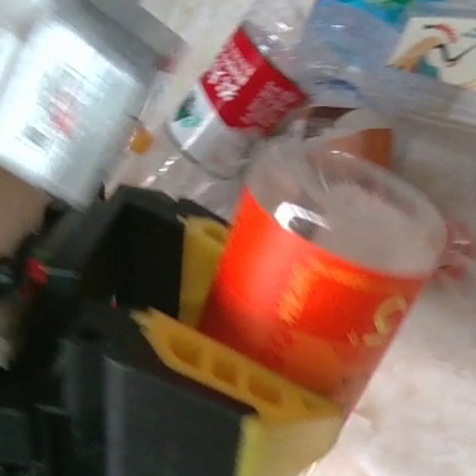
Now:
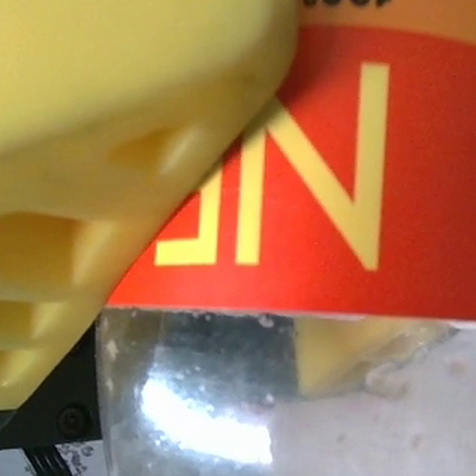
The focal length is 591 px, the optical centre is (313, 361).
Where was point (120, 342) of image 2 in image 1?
moved
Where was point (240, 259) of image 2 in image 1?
moved
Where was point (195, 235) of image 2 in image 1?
moved
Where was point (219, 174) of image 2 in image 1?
moved
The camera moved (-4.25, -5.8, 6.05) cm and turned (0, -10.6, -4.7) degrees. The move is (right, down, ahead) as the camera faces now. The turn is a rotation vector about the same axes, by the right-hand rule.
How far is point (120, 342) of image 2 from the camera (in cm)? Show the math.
In image 1: it moved, so can't triangulate
Depth by eye ≈ 6.2 cm
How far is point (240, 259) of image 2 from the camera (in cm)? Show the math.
In image 1: it moved, so can't triangulate
Depth by eye ≈ 5.3 cm
